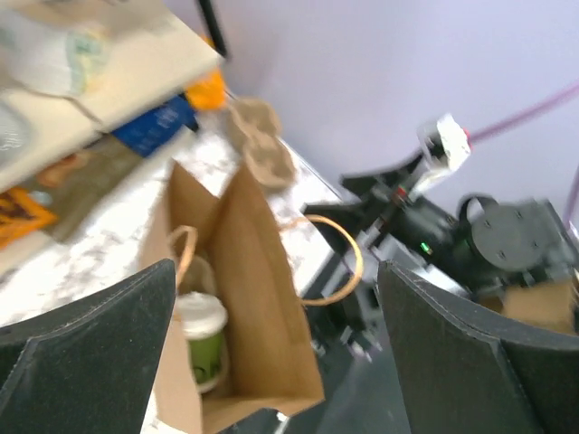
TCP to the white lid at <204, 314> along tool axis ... 136 mm
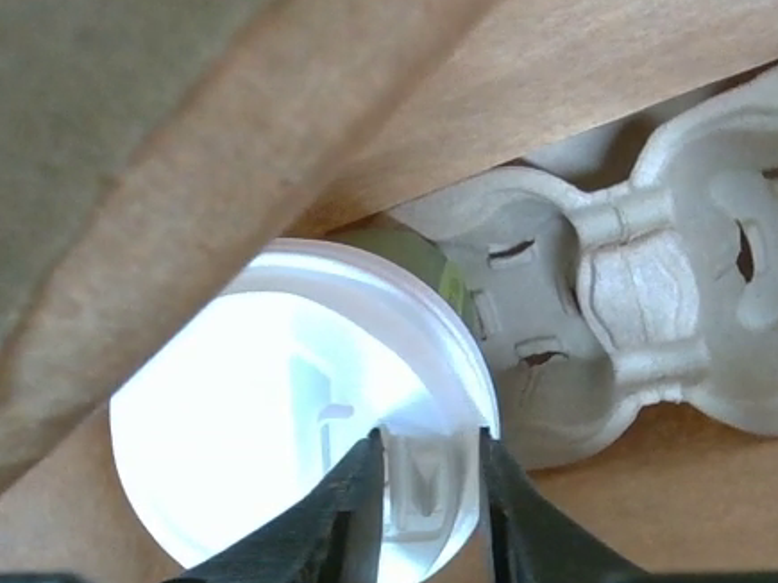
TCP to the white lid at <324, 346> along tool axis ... 13 mm
